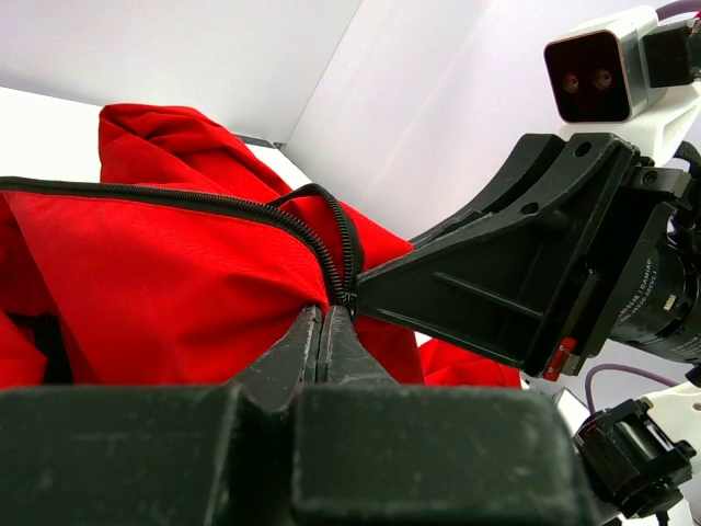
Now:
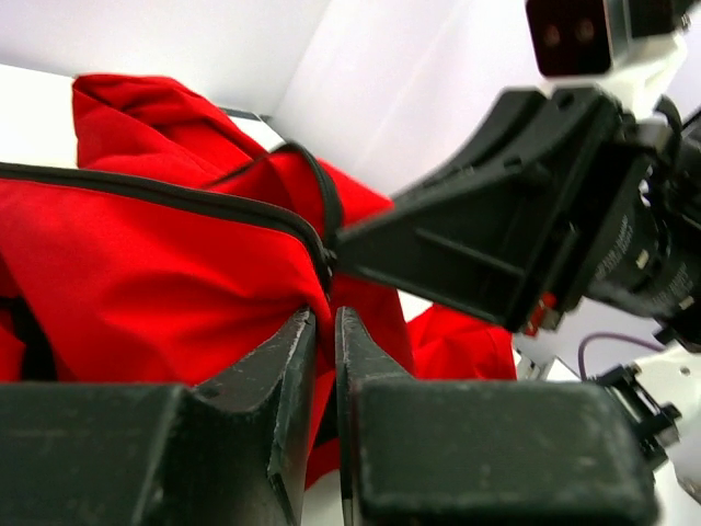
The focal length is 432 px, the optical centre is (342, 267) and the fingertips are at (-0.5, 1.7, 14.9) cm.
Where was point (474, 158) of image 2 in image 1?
[491, 202]
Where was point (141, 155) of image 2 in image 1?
[163, 181]
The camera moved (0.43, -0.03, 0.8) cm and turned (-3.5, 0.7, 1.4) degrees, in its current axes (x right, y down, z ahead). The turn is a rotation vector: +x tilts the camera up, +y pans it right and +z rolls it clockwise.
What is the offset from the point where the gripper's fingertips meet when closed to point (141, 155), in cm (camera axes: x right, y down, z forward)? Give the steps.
In image 1: (163, 181)
Lens distortion: small
With the camera's turn undone = (163, 181) rotated by (3.5, -0.7, -1.4) degrees = (152, 157)
Parallax in x = 152 - 141 = 11 px
Pixels from centre = 152 - 342 = -190 px
Depth = (focal length * move right - pixels from centre * move ahead) / parallax = (432 * 0.43 - (-190) * 0.8) / 11 = (185.76 - (-152)) / 11 = 337.76 / 11 = 30.7 cm
Right of the camera = (x - centre x) * depth / focal length = (141 - 342) * 30.7 / 432 = -14.3 cm
Down from the camera = (y - centre y) * depth / focal length = (155 - 267) * 30.7 / 432 = -8.0 cm
Offset = (right, down, depth) - fingertips = (-14.3, -8.0, 30.7) - (-0.5, 1.7, 14.9) = (-13.8, -9.7, 15.8) cm
Between the fingers? no
